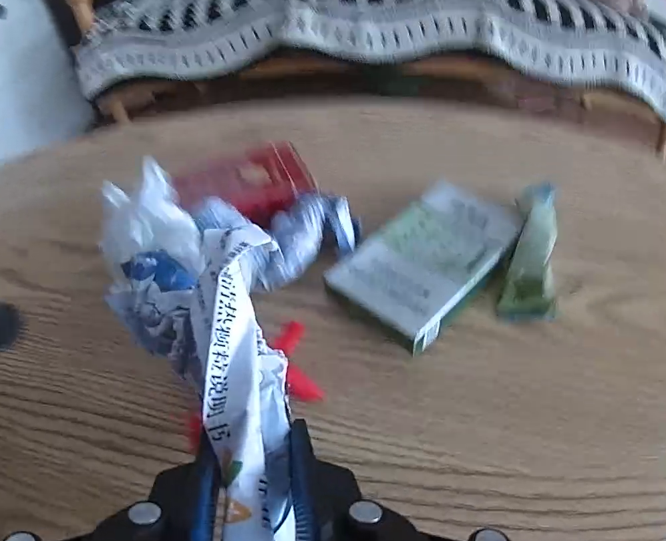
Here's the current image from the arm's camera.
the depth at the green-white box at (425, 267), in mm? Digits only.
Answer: 184
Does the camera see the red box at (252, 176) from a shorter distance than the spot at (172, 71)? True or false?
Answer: True.
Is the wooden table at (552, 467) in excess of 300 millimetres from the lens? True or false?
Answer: False.
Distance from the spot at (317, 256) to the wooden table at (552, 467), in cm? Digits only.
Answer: 15.0
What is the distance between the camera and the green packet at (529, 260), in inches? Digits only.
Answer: 7.2
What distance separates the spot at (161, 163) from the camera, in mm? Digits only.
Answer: 298
